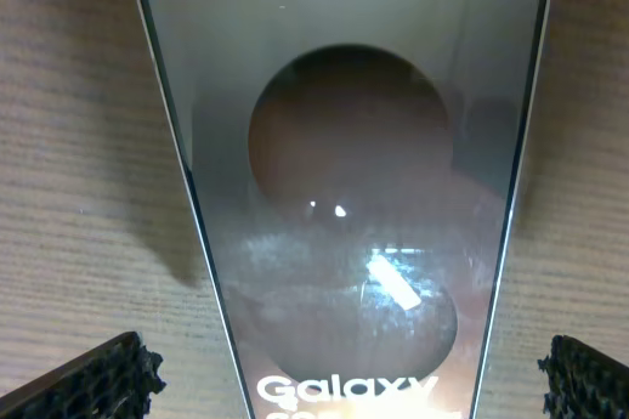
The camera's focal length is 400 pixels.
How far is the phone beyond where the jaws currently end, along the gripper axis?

19 millimetres.

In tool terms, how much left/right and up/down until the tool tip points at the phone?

1 millimetre left; 57 millimetres up.

